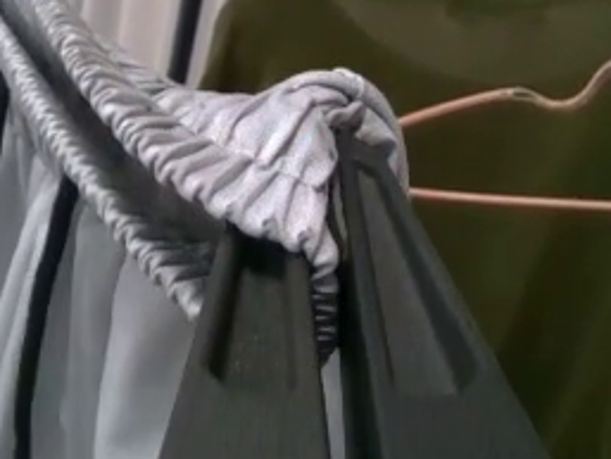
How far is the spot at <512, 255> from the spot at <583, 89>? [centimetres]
~12.7 cm

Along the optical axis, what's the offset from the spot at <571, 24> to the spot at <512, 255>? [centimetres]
~7.8 cm

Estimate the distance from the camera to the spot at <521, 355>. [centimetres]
~59.7 cm

